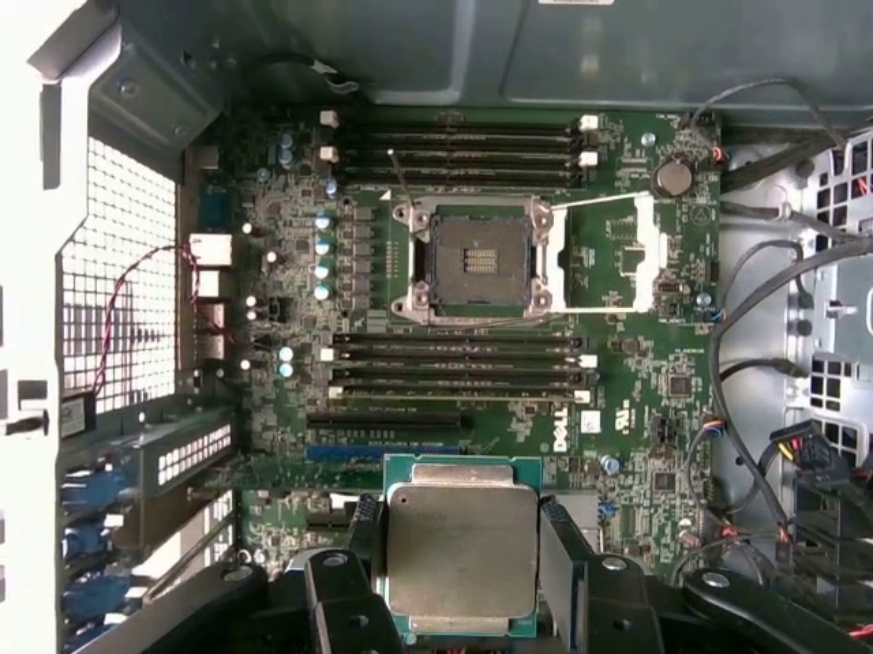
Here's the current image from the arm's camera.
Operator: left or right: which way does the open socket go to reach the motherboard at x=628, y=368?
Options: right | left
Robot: right
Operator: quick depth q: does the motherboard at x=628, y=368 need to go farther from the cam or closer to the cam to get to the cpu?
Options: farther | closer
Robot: closer
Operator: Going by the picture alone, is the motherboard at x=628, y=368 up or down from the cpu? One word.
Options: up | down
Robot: up
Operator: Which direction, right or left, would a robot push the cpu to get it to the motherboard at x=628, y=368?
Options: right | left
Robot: right
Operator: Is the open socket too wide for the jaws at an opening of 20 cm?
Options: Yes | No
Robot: No
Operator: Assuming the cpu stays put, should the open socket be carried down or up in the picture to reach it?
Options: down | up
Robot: down
